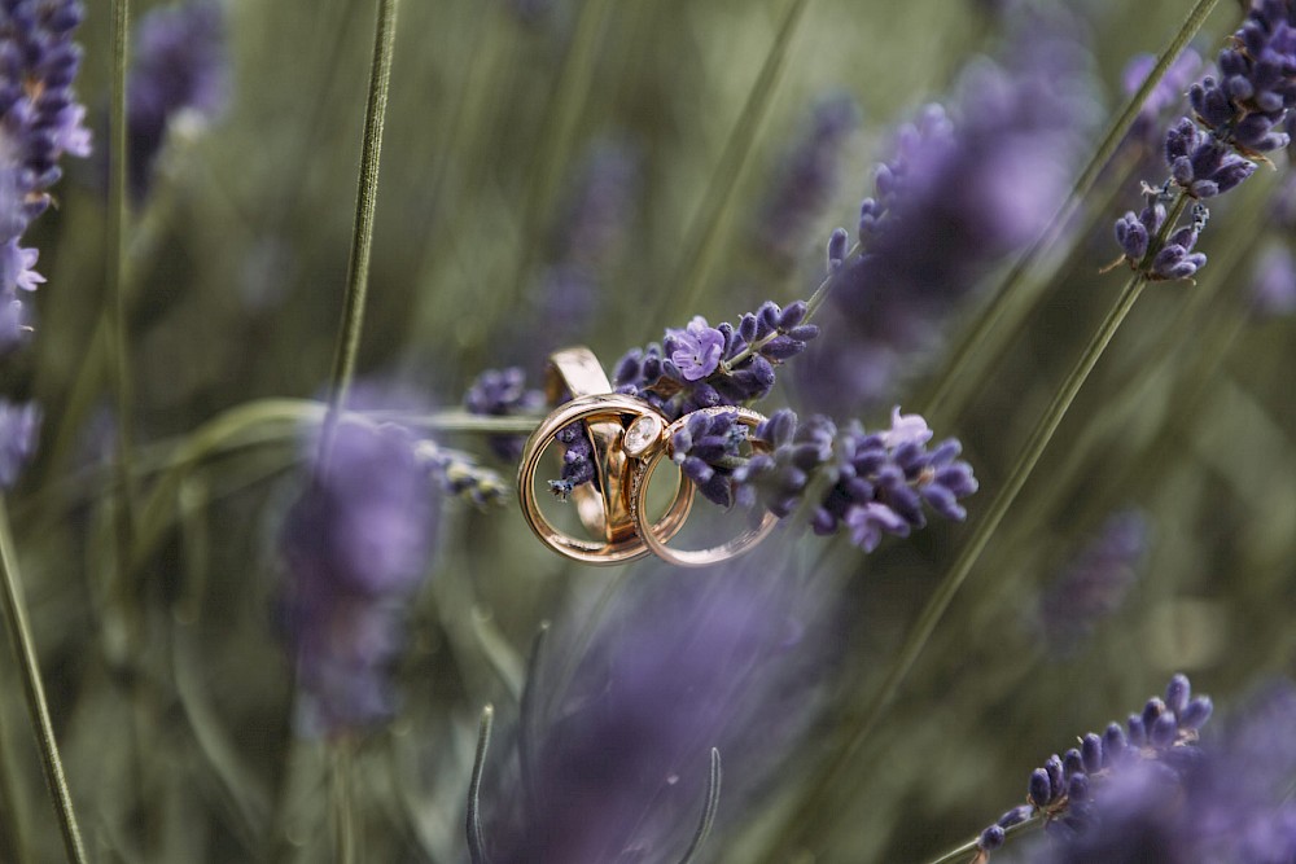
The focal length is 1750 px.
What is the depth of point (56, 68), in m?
0.179
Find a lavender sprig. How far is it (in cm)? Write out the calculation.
Position in the image: (355, 573)
Edge pixels: (329, 733), (379, 425)
Apparent size = √((379 − 329)² + (733 − 425)²) = 312 px
Actual size ≈ 3.8 cm
Depth = focal length × actual size / apparent size = 1750 × 3.8 / 312 = 21.3 cm
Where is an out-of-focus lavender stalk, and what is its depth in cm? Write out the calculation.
Position in the image: (949, 216)
Edge pixels: (817, 407), (1073, 34)
Apparent size = √((1073 − 817)² + (407 − 34)²) = 452 px
Actual size ≈ 4.9 cm
Depth = focal length × actual size / apparent size = 1750 × 4.9 / 452 = 19.0 cm
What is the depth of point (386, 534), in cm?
21.1
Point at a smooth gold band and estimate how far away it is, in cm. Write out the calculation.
Position in the image: (605, 478)
Edge pixels: (574, 399), (622, 562)
Apparent size = √((622 − 574)² + (562 − 399)²) = 170 px
Actual size ≈ 1.8 cm
Depth = focal length × actual size / apparent size = 1750 × 1.8 / 170 = 18.5 cm
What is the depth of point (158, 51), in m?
0.250
